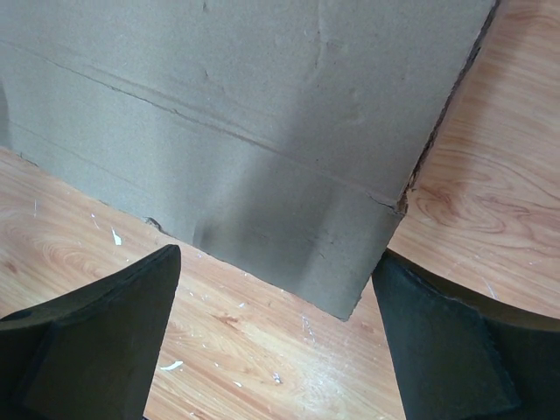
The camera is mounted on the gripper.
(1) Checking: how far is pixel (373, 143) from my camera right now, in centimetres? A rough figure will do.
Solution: Roughly 11 centimetres.
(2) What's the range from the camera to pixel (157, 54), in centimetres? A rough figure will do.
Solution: 14 centimetres, roughly.
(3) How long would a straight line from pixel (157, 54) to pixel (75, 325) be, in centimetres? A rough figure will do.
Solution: Best guess: 11 centimetres.
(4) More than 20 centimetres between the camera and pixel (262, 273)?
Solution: No.
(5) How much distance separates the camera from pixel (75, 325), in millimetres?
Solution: 73 millimetres from the camera.
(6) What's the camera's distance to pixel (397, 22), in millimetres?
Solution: About 101 millimetres.
